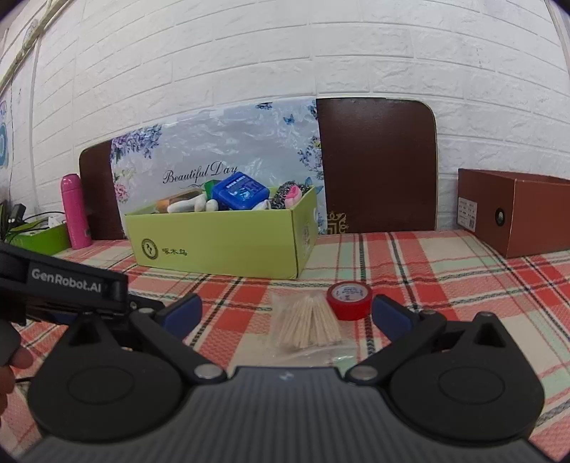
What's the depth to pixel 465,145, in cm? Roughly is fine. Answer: approx. 41 cm
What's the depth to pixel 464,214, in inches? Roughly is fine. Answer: approx. 16 in
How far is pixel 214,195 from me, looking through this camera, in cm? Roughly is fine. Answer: approx. 32 cm
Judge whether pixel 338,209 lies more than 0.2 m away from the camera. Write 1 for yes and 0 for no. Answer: 1
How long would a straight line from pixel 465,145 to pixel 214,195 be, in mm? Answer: approx. 462 mm
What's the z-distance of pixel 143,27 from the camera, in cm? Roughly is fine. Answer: approx. 44 cm
